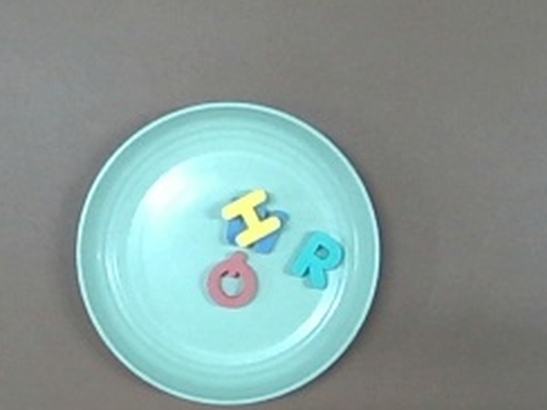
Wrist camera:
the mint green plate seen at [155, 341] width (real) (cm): 20.0
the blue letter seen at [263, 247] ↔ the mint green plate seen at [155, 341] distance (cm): 9.7
